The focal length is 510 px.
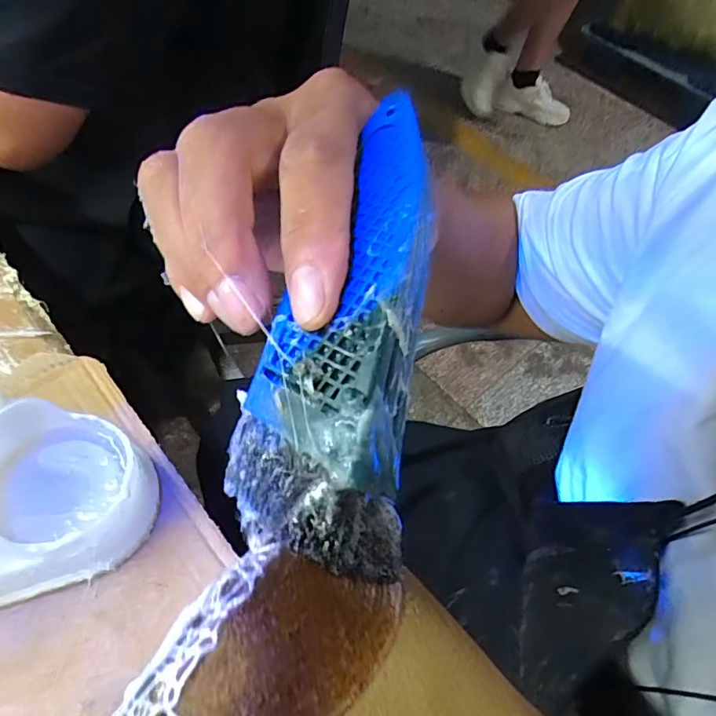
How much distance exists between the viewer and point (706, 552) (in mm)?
238

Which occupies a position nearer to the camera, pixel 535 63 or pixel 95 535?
pixel 95 535

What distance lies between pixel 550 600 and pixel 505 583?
112 mm

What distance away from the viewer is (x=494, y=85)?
6.652ft

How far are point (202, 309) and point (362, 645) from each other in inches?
3.70

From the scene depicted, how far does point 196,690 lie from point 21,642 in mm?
310

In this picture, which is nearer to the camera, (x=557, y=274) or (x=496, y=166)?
(x=557, y=274)

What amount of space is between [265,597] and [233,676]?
1.2 cm

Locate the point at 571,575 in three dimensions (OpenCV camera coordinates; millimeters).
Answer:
(115, 116, 273)

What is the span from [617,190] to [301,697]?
0.297m

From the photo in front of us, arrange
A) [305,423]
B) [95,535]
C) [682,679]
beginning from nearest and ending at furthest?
[305,423]
[682,679]
[95,535]

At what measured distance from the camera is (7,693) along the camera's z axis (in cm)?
28.8

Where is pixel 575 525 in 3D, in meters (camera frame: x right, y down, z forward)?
(0.123, 0.095, 0.288)

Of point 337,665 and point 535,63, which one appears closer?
point 337,665

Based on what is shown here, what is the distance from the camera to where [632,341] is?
0.896ft

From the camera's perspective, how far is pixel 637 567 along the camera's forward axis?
0.773ft

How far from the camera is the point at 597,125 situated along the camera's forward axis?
2.133 meters

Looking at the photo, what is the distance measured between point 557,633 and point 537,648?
0.058ft

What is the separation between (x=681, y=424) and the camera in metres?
0.239

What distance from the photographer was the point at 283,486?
0.334 feet

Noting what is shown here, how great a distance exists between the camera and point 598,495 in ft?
0.948

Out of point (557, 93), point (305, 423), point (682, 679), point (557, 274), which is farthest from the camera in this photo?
point (557, 93)

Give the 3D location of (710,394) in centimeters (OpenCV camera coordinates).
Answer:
(16.1, 1.7, 23.2)
